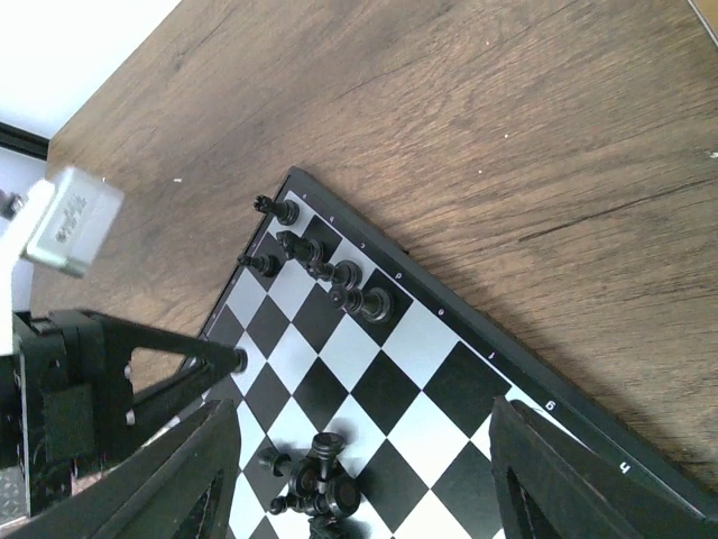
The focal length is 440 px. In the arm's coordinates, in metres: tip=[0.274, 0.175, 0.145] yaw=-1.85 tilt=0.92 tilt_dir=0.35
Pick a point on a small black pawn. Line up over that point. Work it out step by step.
Small black pawn: at (285, 210)
Spot straight below the gripper: (542, 407)
Error right in the picture ≈ -0.140 m
Error up in the picture ≈ 0.119 m
Picture right, in the arm's axes = (cos(yaw), sin(yaw)) = (cos(-1.85), sin(-1.85)) = (-0.276, -0.961)
Picture up, in the arm's axes = (-sin(yaw), cos(yaw)) = (0.961, -0.276)
Move = error right * picture right + error up * picture up = -0.140 * (-0.276, -0.961) + 0.119 * (0.961, -0.276) = (0.153, 0.102) m
New position = tip + move = (0.274, 0.175) + (0.153, 0.102) = (0.427, 0.277) m
Distance to move = sqrt(0.153^2 + 0.102^2) = 0.184 m
Already lined up (within 0.02 m)? 0.184 >= 0.02, so no
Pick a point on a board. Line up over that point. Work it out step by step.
Board: at (407, 384)
Spot straight below the gripper: (542, 407)
Error right in the picture ≈ -0.060 m
Error up in the picture ≈ 0.010 m
Picture right, in the arm's axes = (cos(yaw), sin(yaw)) = (cos(-1.85), sin(-1.85)) = (-0.276, -0.961)
Picture up, in the arm's axes = (-sin(yaw), cos(yaw)) = (0.961, -0.276)
Move = error right * picture right + error up * picture up = -0.060 * (-0.276, -0.961) + 0.010 * (0.961, -0.276) = (0.026, 0.055) m
New position = tip + move = (0.274, 0.175) + (0.026, 0.055) = (0.300, 0.230) m
Distance to move = sqrt(0.026^2 + 0.055^2) = 0.061 m
Already lined up (within 0.02 m)? 0.061 >= 0.02, so no
